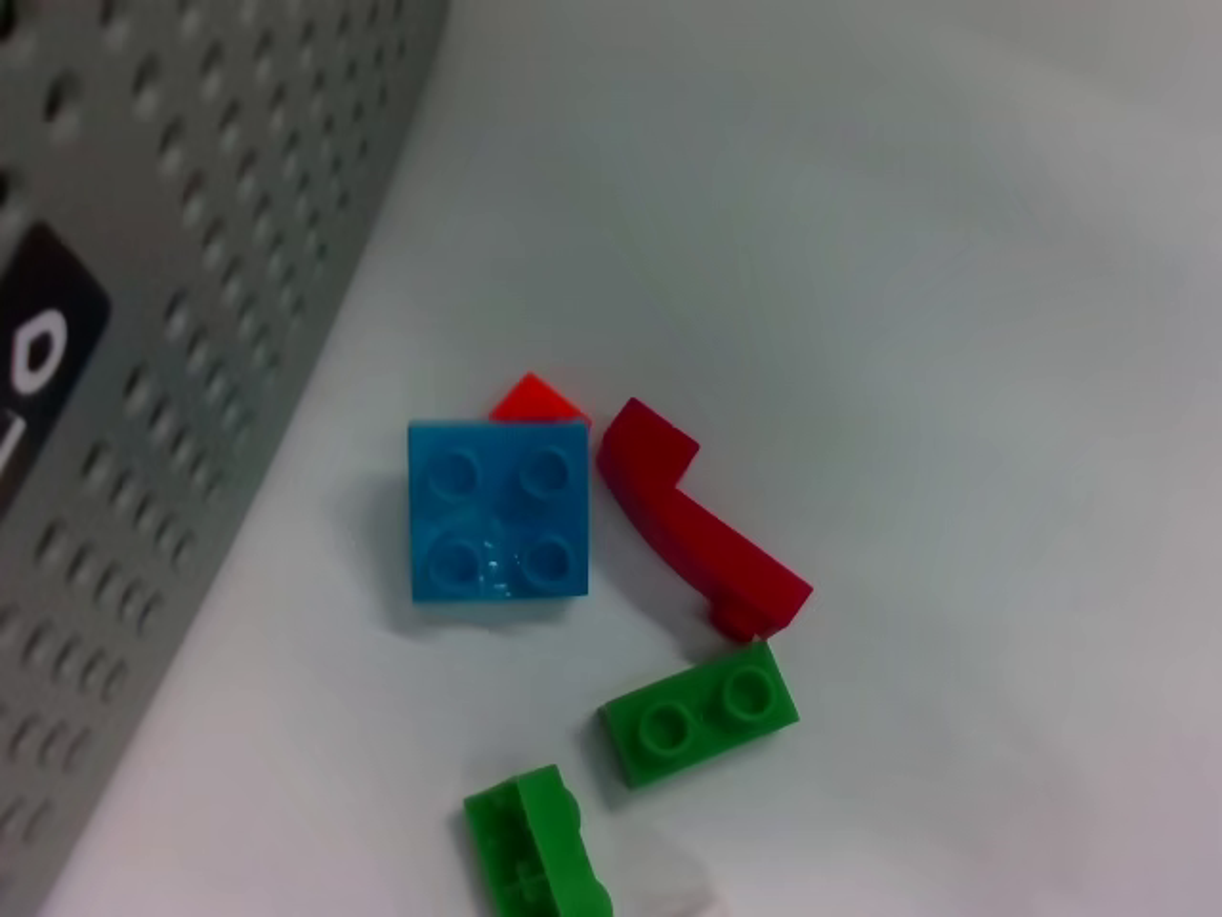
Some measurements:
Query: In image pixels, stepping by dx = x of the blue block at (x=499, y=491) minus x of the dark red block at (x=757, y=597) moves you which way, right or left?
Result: Left
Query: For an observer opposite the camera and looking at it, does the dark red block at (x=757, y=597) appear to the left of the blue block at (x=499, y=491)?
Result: Yes
